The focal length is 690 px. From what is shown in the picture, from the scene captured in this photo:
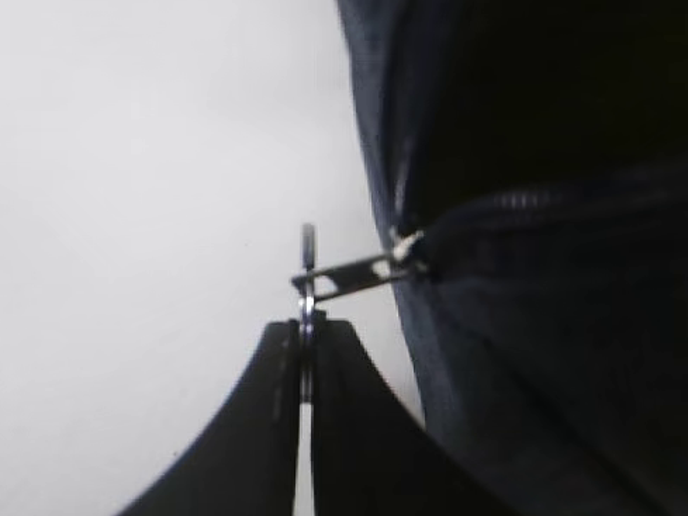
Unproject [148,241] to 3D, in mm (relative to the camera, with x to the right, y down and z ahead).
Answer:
(-62, -5, 215)

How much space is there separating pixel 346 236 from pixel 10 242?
10.7 cm

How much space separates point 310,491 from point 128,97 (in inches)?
5.75

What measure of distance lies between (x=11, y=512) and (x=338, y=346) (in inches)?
5.08

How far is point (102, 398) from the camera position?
0.641ft

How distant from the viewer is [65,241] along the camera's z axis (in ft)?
0.709

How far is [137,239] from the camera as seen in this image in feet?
0.707

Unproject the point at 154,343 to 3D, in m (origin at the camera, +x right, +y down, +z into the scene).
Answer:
(-0.056, 0.025, 0.201)

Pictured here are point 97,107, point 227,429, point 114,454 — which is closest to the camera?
point 227,429

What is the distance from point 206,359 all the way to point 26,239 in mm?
73

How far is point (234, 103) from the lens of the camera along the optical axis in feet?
0.773

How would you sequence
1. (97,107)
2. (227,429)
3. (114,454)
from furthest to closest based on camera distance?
(97,107), (114,454), (227,429)

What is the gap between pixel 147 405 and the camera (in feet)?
0.637

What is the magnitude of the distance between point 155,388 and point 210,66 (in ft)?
0.380

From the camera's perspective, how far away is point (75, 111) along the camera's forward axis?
23.7cm

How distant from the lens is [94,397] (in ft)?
0.642

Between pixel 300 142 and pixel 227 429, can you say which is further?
pixel 300 142

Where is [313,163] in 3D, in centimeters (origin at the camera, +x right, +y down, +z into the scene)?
(-1.0, -3.1, 22.4)

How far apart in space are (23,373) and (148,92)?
0.339 ft

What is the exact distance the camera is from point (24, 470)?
0.617 ft

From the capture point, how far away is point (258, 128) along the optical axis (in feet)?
0.757
